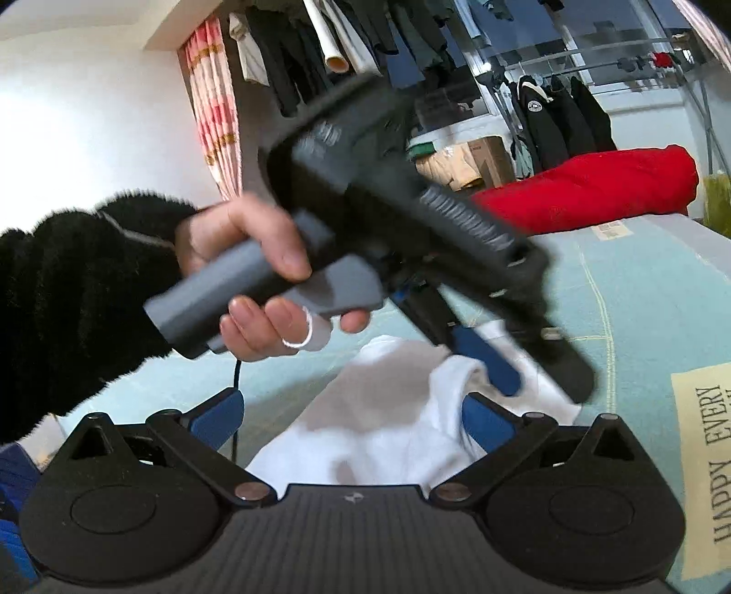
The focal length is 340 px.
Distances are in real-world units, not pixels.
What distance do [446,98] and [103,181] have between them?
254.8 cm

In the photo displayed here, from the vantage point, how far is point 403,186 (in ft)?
0.452

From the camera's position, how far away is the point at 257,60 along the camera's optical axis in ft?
5.671

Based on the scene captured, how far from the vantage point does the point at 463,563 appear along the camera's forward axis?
0.042 metres

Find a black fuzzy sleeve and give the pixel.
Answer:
(91, 297)

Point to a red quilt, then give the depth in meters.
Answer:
(585,188), 0.590 meters

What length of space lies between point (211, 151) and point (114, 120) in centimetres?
73.4

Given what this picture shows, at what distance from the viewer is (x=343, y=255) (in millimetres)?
187

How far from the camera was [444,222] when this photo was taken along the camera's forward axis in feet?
0.431

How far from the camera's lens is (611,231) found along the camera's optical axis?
51.9 cm

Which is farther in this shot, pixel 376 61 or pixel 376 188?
pixel 376 61

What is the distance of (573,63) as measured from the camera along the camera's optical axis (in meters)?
1.559

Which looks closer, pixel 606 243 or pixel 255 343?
pixel 255 343

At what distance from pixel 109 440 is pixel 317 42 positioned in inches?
106.96

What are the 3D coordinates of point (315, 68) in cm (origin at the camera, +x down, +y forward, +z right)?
(-176.1, 196.0, -26.5)

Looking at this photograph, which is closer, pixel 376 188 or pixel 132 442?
pixel 132 442

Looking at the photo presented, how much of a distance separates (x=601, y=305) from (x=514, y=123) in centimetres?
194.5

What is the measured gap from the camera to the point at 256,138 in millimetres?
2462

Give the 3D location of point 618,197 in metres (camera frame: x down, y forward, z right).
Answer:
(-0.255, 0.541, 0.588)
